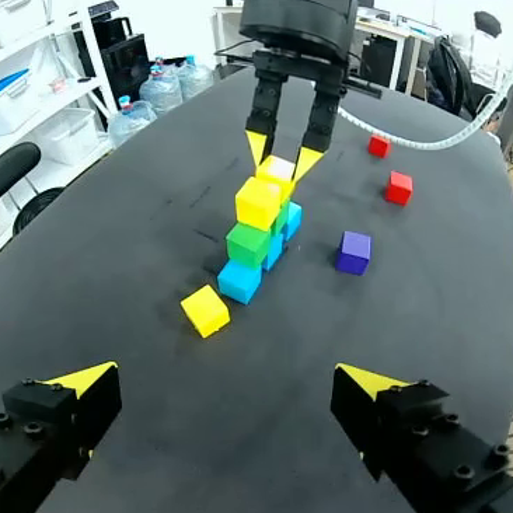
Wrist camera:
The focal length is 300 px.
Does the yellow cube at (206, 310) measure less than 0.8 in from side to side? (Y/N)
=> N.
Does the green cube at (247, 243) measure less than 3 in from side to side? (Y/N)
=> Y.
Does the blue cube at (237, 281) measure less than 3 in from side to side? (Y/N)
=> Y.
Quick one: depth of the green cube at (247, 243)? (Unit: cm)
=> The green cube at (247, 243) sits about 25.1 cm away.
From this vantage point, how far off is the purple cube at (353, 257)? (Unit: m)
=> Maybe 0.272 m.
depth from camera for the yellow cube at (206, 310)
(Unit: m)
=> It's about 0.251 m away.
